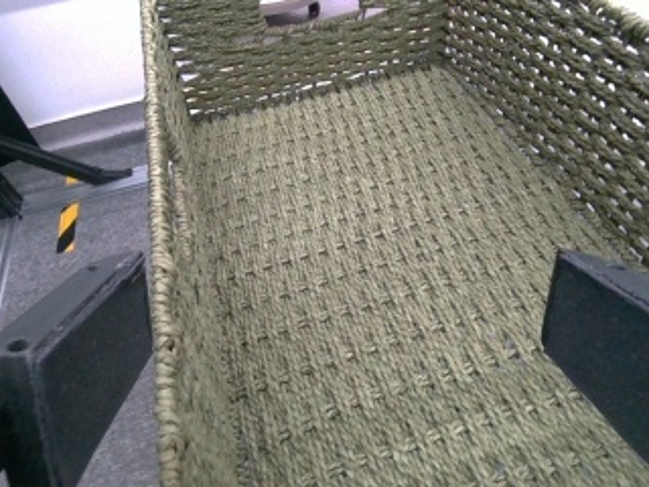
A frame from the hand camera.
**Compute the depth of pixel [562, 102] in camera coordinates. Use a full sentence.**
From where the picture was taken, pixel [562, 102] is about 29 cm away.

**Can you tell me which is farther away, pixel [80, 423] or pixel [108, 169]? Use a full sentence.**
Between pixel [80, 423] and pixel [108, 169], the one lying at greater depth is pixel [108, 169].

**What is the Euclidean distance between pixel [80, 423] and pixel [124, 132]? Use a full sentence.**
The distance from pixel [80, 423] to pixel [124, 132] is 158 cm.

**How much greater is the camera distance to pixel [29, 161] than to pixel [224, 53]? Use a full sentence.**
Relative to pixel [224, 53], pixel [29, 161] is further back by 81 cm.

**Which is the more faraway one, pixel [124, 132] or pixel [550, 404]? Use a full sentence.**
Looking at pixel [124, 132] and pixel [550, 404], the one further back is pixel [124, 132].

**Distance of pixel [224, 53] relative to pixel [29, 161]? Use a full sentence.**
The Euclidean distance from pixel [29, 161] to pixel [224, 53] measures 110 cm.

